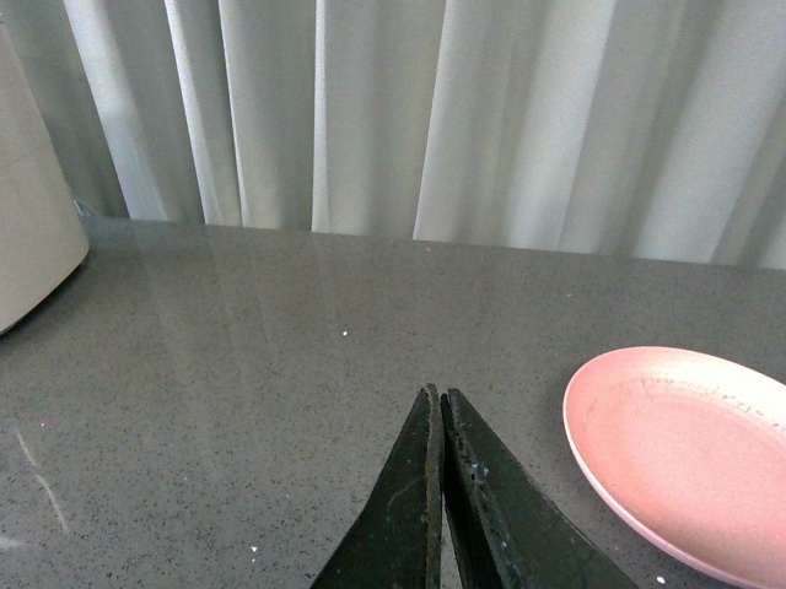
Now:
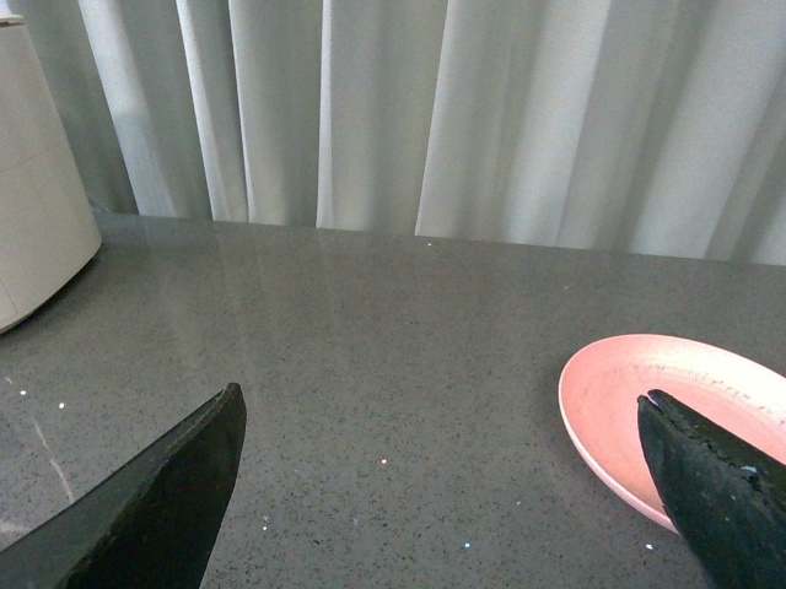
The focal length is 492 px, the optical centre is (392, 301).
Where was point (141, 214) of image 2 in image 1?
[132, 217]
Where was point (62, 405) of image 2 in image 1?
[42, 424]
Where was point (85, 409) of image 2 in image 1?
[66, 428]
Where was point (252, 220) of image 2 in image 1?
[245, 224]
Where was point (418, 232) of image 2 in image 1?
[416, 236]
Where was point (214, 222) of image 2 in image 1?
[206, 226]
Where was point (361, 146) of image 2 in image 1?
[357, 148]
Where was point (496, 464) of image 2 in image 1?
hidden
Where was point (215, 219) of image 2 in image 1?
[207, 222]
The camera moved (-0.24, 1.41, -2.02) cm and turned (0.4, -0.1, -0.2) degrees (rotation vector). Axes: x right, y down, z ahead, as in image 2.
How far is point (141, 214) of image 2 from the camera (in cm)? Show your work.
Same point in image 1: (132, 217)
Lens distortion: small
Corrected for the turn = (132, 217) rotated by (-0.4, 0.1, 0.2) degrees = (134, 220)
Shift in x = 134 - 141 = -7 px, too small to triangulate
Depth ≈ 83.1 cm
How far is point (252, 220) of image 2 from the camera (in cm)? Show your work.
Same point in image 1: (245, 224)
Lens distortion: small
Corrected for the turn = (245, 224) rotated by (-0.4, 0.1, 0.2) degrees = (246, 227)
Shift in y = 227 - 220 = 7 px, too small to triangulate
Depth ≈ 78.2 cm
